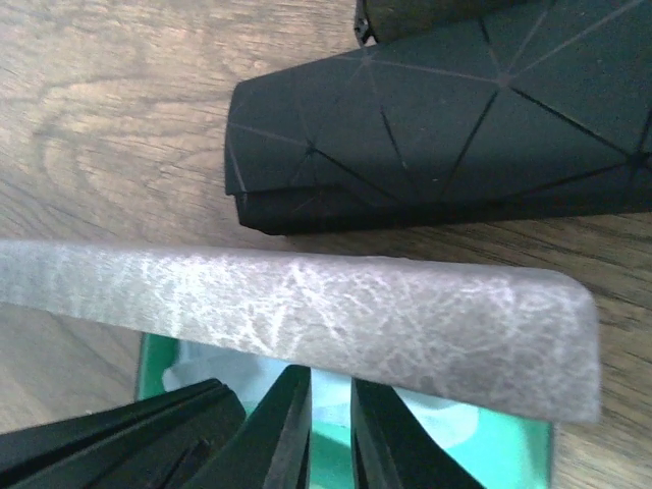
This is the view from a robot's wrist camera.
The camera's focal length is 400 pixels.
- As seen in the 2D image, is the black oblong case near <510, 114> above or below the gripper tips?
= above
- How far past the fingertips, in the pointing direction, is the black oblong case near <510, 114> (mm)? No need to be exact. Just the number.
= 30
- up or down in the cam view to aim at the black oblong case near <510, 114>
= up
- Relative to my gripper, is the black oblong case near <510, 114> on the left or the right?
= right
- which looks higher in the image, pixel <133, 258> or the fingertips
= pixel <133, 258>
